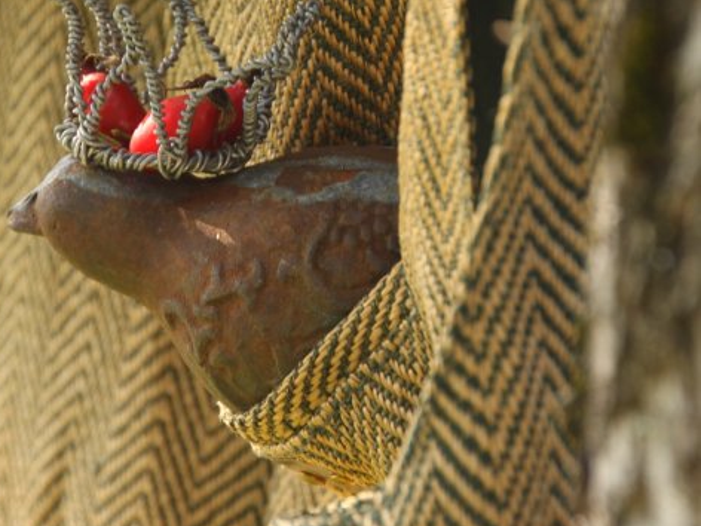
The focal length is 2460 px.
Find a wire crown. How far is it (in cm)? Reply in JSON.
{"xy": [138, 60], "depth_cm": 55.5}
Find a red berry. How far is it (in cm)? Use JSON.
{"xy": [171, 125], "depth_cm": 55.1}
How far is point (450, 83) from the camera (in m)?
0.458
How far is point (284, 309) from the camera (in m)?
0.547
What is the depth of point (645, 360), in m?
0.344
